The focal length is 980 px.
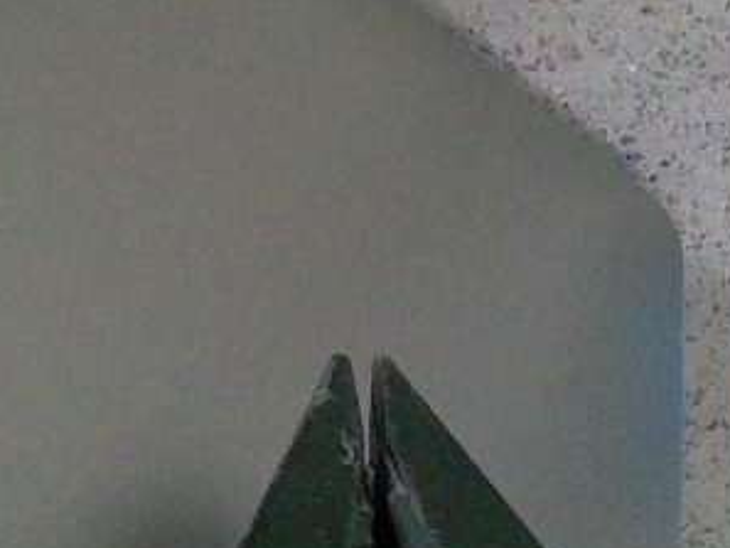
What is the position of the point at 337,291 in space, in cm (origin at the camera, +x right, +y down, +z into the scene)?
(-0.6, 0.3, 19.6)

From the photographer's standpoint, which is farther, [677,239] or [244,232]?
[677,239]

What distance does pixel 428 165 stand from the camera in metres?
0.203

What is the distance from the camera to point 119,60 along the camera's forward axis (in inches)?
7.17

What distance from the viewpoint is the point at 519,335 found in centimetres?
20.9

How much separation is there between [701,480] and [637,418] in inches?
0.85

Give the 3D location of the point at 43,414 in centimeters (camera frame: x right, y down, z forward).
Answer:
(-5.8, 2.5, 17.5)

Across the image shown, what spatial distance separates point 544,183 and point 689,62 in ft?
0.177

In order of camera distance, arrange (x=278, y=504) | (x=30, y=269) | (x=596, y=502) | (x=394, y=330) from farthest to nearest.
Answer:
(x=596, y=502) > (x=394, y=330) > (x=30, y=269) > (x=278, y=504)

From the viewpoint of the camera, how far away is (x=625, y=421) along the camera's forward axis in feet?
0.746

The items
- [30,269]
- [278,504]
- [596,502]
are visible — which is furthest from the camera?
[596,502]

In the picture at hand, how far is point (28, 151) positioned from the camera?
175mm

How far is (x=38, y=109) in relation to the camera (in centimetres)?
17.6

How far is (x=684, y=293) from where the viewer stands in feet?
0.764

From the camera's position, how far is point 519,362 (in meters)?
0.210

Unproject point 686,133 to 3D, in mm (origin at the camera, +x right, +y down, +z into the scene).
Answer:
(74, -33, 234)

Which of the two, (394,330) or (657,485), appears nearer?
(394,330)

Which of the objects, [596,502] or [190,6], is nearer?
[190,6]

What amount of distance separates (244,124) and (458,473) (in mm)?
120

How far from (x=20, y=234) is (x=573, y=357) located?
0.118m

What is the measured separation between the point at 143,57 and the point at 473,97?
2.74 inches

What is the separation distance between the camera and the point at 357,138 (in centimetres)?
19.8

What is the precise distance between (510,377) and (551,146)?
0.050 m
